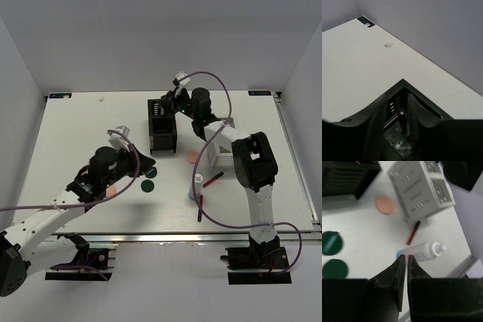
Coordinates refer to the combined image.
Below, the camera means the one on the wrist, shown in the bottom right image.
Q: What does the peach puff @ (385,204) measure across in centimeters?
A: 6.2
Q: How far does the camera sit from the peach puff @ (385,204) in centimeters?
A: 39.5
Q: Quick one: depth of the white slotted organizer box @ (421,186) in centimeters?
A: 36.8
